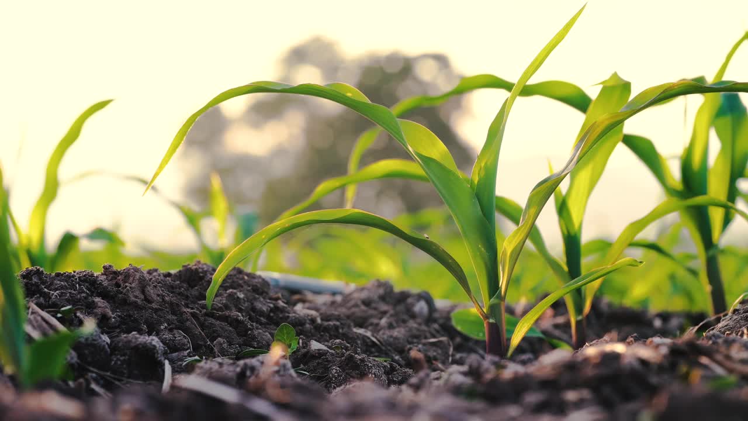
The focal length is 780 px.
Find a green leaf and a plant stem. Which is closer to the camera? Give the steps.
Green leaf: pixel (409, 141), depth ≈ 39.6 cm
Plant stem: pixel (716, 282), depth ≈ 52.2 cm
Compare the depths: 39.6 < 52.2
Answer: green leaf
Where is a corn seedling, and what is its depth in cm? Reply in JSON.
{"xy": [449, 187], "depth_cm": 38.1}
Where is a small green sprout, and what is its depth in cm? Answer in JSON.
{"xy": [278, 340], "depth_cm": 38.8}
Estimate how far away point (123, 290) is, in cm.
37.7
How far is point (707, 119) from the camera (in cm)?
50.9
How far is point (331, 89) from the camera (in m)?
0.367
